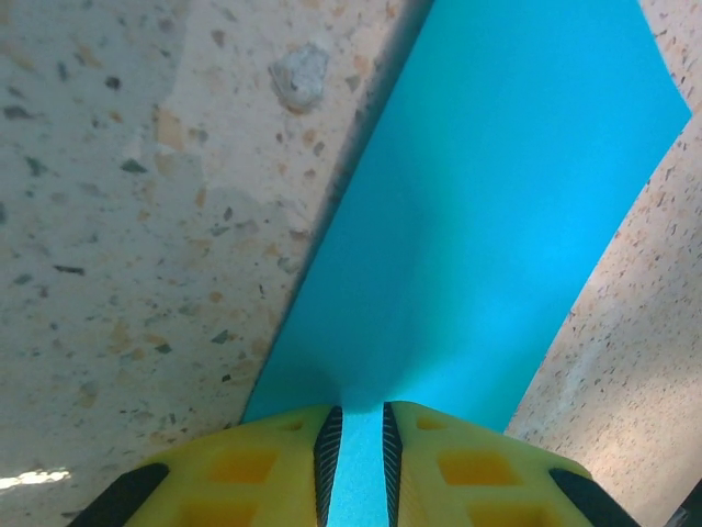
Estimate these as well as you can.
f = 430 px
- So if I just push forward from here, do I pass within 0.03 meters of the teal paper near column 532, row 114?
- no
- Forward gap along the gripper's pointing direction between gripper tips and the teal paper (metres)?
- It's 0.021 meters.
